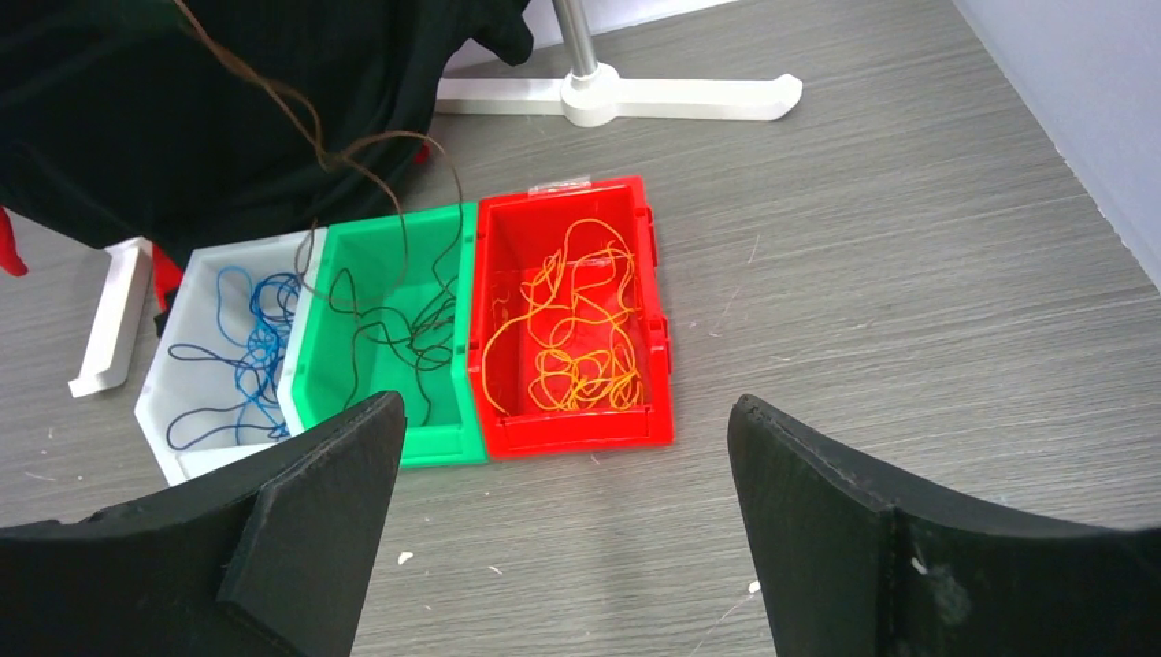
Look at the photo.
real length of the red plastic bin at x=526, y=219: 18.2 cm.
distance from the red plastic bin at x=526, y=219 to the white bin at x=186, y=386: 28.0 cm.
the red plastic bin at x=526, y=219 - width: 12.0 cm.
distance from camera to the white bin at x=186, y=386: 43.5 cm.
